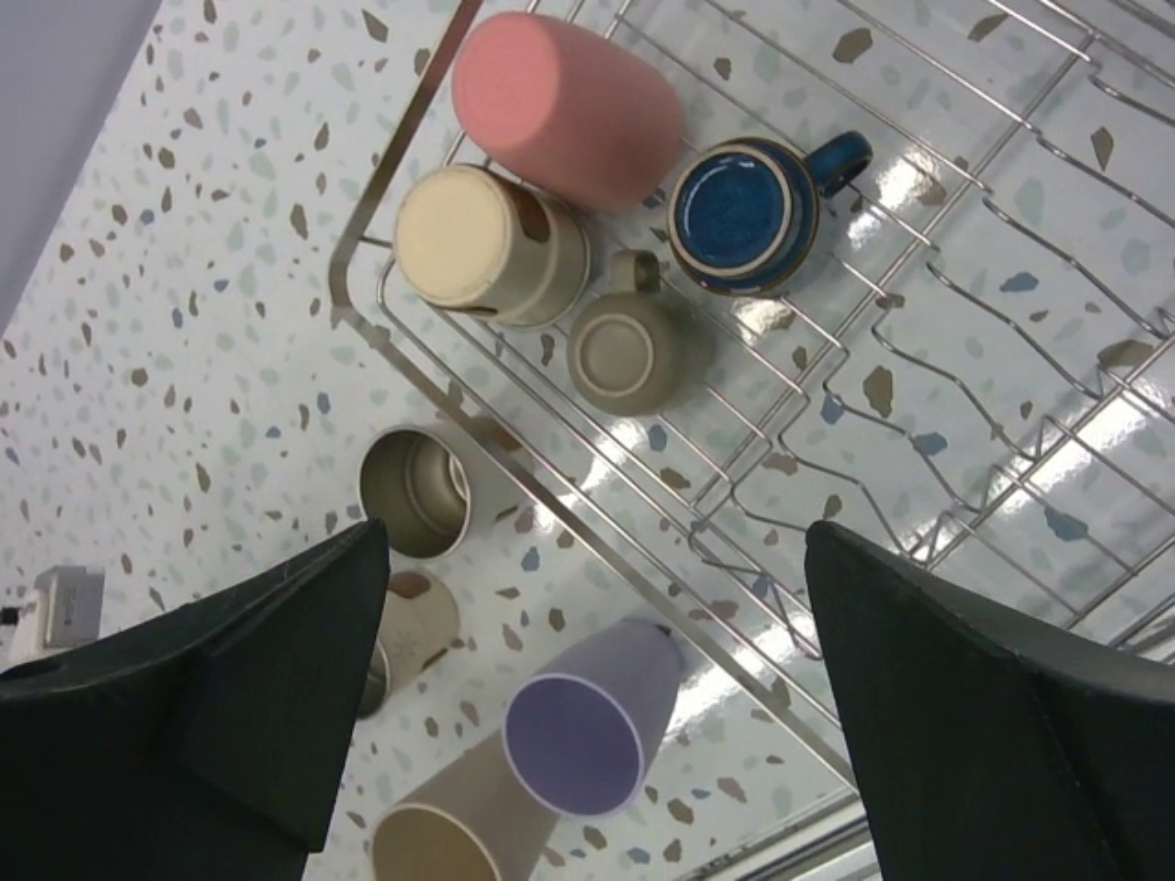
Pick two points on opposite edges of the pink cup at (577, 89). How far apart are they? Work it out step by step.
True size ≈ 6.7 cm
Endpoints: (526, 179), (606, 38)
Size in pixels = √((606 - 526)² + (179 - 38)²) = 162 px
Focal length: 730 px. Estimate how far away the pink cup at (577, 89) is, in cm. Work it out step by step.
Depth = focal length × true size / size in pixels = 730 × 6.7 / 162 = 30.2 cm
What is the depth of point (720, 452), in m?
0.412
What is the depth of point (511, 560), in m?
0.479
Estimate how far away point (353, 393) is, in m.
0.508
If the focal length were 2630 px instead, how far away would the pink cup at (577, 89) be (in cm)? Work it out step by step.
Depth = focal length × true size / size in pixels = 2630 × 6.7 / 162 = 108.8 cm
